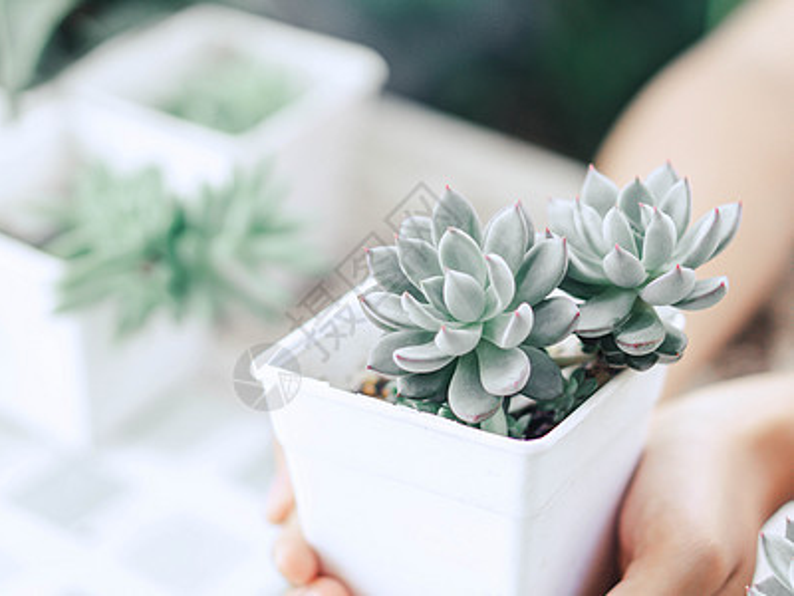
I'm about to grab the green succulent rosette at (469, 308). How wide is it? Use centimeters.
5.3 cm.

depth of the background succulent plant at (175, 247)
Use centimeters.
62.3 cm.

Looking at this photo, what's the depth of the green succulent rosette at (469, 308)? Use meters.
0.362 m.

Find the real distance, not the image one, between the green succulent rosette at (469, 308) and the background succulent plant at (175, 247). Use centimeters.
27.8 cm.

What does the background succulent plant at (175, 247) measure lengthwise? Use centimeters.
10.2 cm.

